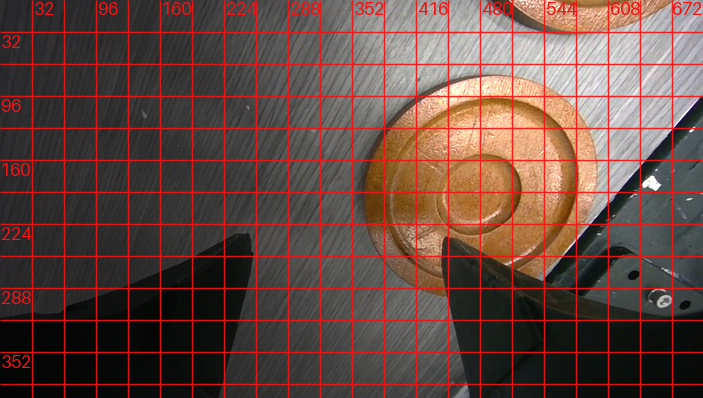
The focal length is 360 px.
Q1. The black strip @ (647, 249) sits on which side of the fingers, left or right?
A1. right

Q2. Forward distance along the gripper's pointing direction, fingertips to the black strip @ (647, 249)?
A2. 21 mm

